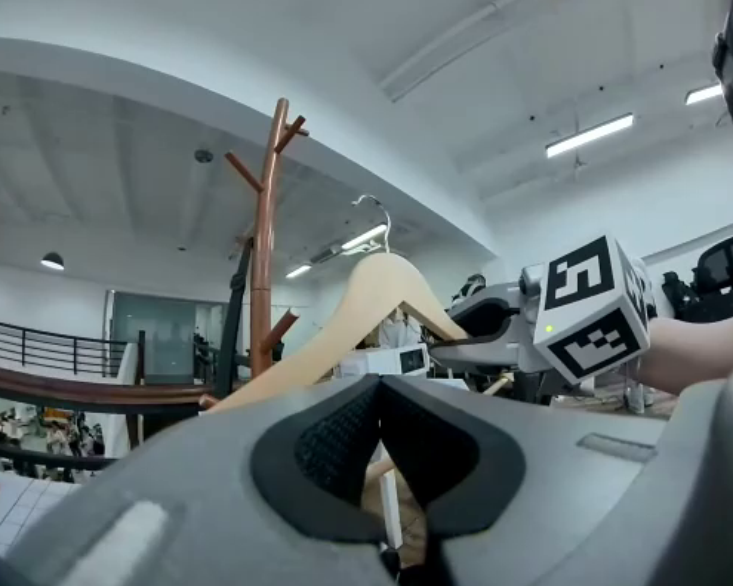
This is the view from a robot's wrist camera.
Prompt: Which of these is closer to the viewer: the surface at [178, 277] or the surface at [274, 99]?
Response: surface at [274, 99]

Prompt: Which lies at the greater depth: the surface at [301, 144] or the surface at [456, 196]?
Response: surface at [456, 196]

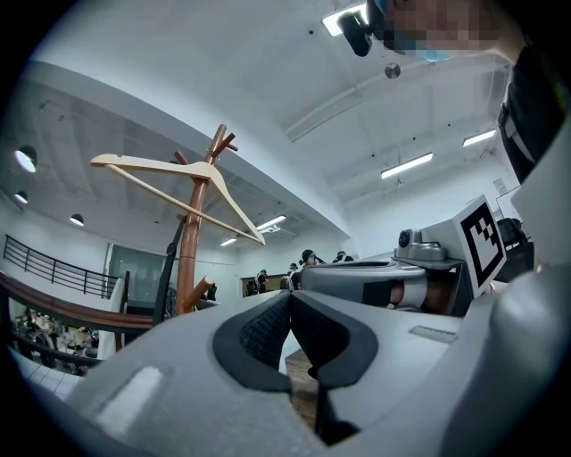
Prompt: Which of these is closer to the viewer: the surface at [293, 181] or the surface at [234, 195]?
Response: surface at [293, 181]

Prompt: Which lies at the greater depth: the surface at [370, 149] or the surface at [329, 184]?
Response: surface at [329, 184]

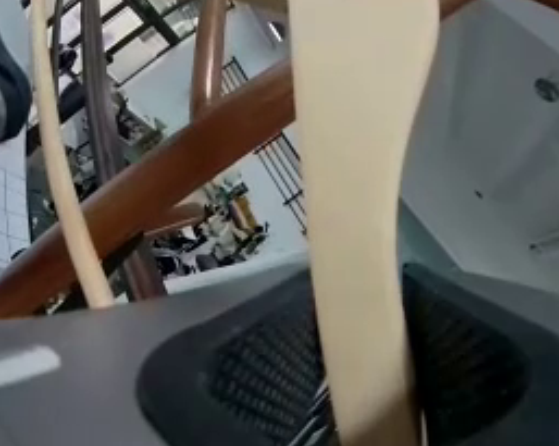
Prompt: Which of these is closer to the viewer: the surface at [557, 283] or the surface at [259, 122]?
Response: surface at [259, 122]

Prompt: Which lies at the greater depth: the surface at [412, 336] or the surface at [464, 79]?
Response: surface at [464, 79]

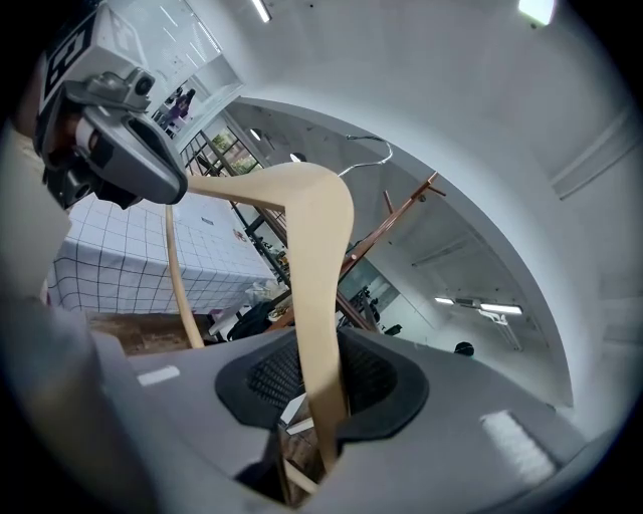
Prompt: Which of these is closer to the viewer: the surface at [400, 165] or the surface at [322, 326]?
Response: surface at [322, 326]

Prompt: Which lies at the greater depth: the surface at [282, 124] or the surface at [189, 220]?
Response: surface at [282, 124]

